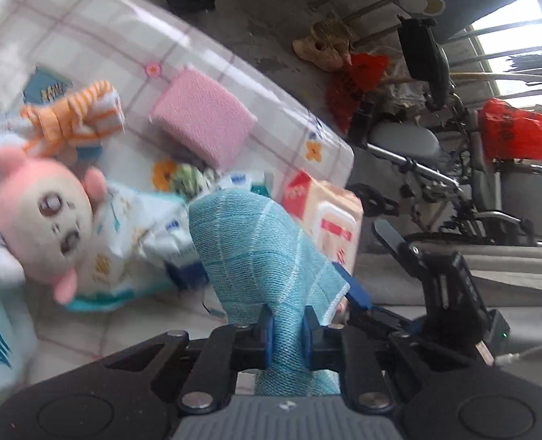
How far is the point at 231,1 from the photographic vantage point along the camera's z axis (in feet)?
2.926

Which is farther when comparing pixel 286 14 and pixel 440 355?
pixel 286 14

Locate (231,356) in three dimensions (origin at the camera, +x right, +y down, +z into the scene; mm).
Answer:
(-12, 39, 79)

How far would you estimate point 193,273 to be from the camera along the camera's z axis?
0.270m

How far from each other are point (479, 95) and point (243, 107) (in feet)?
5.340

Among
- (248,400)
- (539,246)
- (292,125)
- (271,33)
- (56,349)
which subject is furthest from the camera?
(271,33)

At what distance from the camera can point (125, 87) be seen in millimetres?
281

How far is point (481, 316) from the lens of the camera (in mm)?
201

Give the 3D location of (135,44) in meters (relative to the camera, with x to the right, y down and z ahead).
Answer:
(-0.161, -0.209, 0.284)

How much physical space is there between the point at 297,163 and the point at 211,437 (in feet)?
1.315

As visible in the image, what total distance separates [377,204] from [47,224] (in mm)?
1065

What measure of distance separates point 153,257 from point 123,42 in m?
0.253

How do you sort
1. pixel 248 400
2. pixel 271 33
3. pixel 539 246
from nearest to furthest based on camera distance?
pixel 248 400 → pixel 539 246 → pixel 271 33

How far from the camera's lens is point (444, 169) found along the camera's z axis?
45.77 inches

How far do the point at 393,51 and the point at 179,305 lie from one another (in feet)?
4.960

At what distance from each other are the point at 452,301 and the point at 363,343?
17.9cm

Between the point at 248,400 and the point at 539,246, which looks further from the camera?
the point at 539,246

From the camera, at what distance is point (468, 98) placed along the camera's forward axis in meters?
1.336

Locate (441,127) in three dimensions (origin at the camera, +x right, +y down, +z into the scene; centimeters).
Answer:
(78.5, -45.0, 119.5)

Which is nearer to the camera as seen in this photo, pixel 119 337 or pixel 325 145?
pixel 119 337

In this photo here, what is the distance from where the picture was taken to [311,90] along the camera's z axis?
1108 millimetres

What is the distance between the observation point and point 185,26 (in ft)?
1.066

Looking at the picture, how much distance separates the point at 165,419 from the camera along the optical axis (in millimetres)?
49
